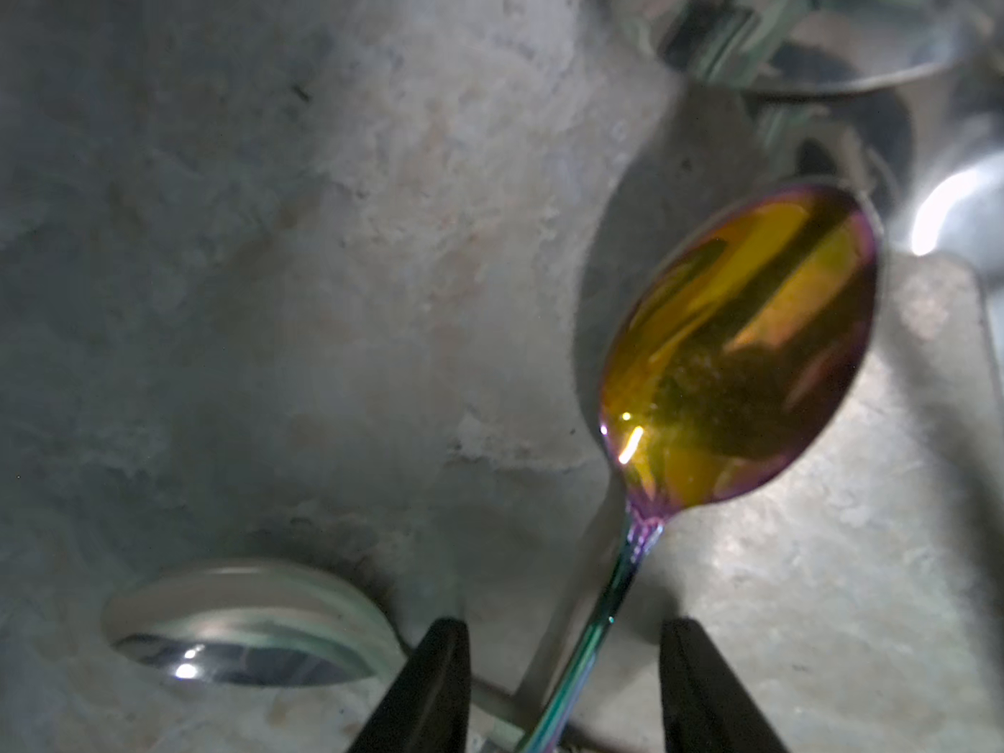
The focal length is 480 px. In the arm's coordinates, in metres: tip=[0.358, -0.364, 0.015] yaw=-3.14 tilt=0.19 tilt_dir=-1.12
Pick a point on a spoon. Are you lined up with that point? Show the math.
Spoon: pixel (268, 623)
Where the gripper would land: (569, 605)
Gap right in the picture ≈ -0.062 m
Gap up in the picture ≈ -0.001 m
Picture right, in the arm's axes = (cos(yaw), sin(yaw)) = (cos(-3.14), sin(-3.14)) = (-1.000, -0.002)
Picture up, in the arm's axes = (-sin(yaw), cos(yaw)) = (0.002, -1.000)
Move = gap right × picture right + gap up × picture up = -0.062 × (-1.000, -0.002) + (-0.001) × (0.002, -1.000) = (0.062, 0.001) m
Goal = tip + move = (0.358, -0.364) + (0.062, 0.001) = (0.420, -0.363) m
Distance to move = √(0.062² + 0.001²) = 0.062 m
Lined up (within 0.02 m)? 0.062 ≥ 0.02, so no
